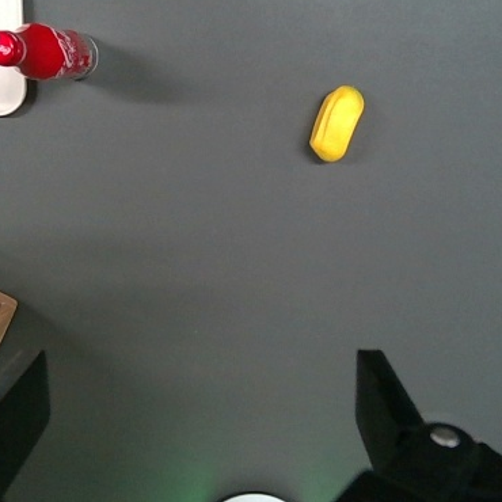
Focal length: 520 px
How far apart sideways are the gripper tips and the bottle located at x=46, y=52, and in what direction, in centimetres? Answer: 15.2 cm to the left
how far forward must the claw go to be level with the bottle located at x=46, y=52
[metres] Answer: 0.321 m
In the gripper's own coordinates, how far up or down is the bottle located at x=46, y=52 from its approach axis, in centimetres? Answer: 12.7 cm up
